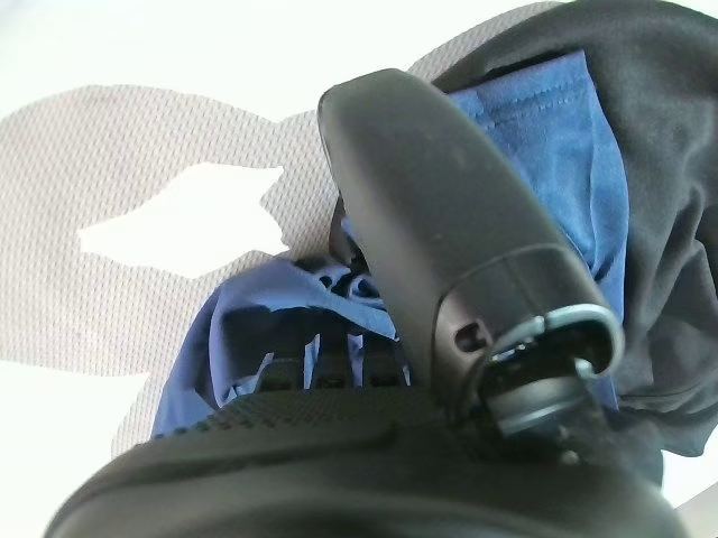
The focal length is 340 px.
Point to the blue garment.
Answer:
(527,145)

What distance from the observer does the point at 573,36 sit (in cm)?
13.6
